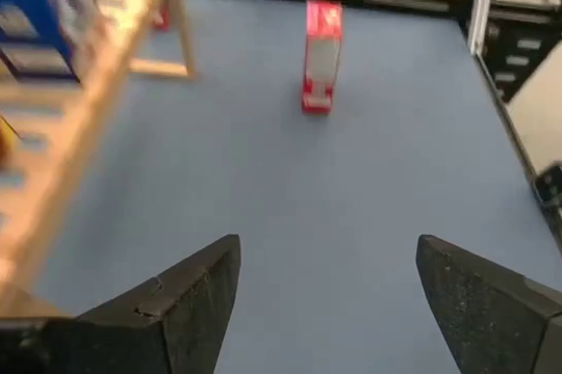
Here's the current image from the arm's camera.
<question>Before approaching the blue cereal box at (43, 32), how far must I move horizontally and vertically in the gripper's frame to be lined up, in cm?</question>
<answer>To line the gripper up with the blue cereal box at (43, 32) in its own frame, it should move 16.1 cm to the left and 7.6 cm up.</answer>
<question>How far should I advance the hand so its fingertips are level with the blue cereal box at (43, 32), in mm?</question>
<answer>To be level with the blue cereal box at (43, 32), the gripper must still advance 118 mm.</answer>
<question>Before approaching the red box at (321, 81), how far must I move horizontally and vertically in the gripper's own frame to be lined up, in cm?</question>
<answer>Aligning the claw with the red box at (321, 81) in the gripper frame takes 1.6 cm to the right and 3.9 cm up.</answer>
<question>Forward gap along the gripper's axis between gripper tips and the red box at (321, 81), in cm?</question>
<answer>To be level with the red box at (321, 81), the gripper must still advance 35.4 cm.</answer>
